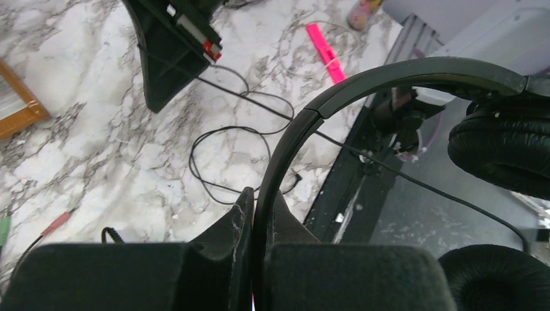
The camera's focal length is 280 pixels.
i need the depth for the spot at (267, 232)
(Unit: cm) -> 8.8cm
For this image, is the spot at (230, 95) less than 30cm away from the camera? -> no
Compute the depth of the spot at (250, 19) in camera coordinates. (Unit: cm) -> 52.8cm
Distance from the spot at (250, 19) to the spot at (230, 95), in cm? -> 16.6cm
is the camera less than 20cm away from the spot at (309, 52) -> no
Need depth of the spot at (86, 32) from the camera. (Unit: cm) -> 42.7cm
